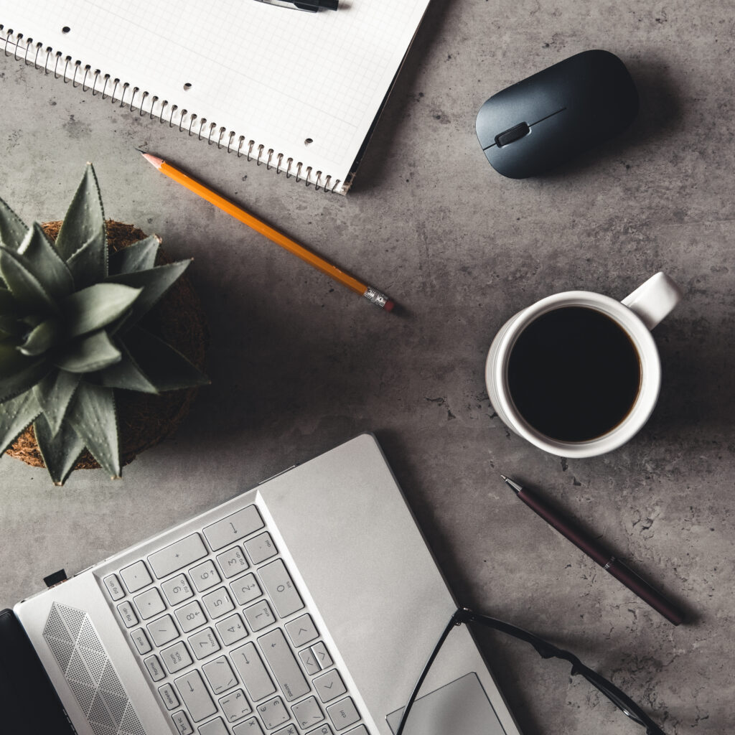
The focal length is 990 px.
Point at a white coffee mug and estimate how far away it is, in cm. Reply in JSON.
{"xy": [635, 329], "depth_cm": 55.9}
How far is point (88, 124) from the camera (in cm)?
62.0
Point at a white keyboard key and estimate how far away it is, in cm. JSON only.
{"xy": [283, 665], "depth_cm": 60.6}
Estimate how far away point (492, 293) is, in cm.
63.0
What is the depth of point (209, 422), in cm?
62.9
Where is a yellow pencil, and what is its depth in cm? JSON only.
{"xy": [273, 235], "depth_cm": 61.7}
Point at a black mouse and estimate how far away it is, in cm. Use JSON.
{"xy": [556, 114], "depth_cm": 59.4}
